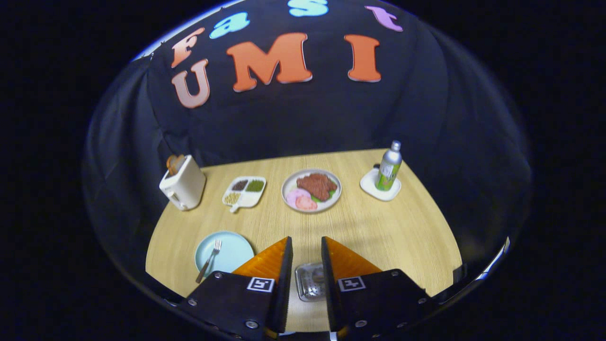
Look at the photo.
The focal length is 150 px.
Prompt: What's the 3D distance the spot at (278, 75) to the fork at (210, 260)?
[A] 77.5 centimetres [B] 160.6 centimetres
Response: [A]

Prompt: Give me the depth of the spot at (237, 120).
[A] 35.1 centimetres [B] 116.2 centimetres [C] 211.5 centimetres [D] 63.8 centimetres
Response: [D]

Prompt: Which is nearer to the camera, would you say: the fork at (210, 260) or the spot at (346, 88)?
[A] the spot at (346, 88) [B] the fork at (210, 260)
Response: [B]

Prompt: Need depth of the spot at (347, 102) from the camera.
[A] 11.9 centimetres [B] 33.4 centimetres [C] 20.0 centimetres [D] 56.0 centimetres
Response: [D]

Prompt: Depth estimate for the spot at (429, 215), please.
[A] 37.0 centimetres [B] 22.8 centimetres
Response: [A]

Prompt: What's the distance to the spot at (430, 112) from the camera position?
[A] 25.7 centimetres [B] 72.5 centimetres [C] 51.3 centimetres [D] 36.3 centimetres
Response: [C]

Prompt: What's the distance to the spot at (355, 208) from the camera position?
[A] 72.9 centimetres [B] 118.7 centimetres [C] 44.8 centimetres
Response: [C]

